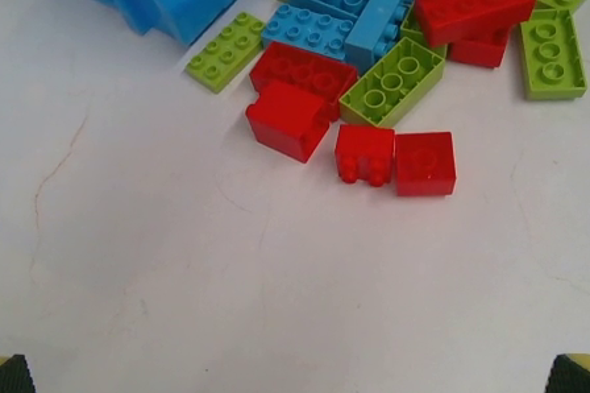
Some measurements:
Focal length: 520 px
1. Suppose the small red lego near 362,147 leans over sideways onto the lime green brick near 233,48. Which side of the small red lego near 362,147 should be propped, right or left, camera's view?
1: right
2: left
2: left
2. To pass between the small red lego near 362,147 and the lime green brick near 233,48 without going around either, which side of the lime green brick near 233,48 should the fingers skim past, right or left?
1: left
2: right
2: right
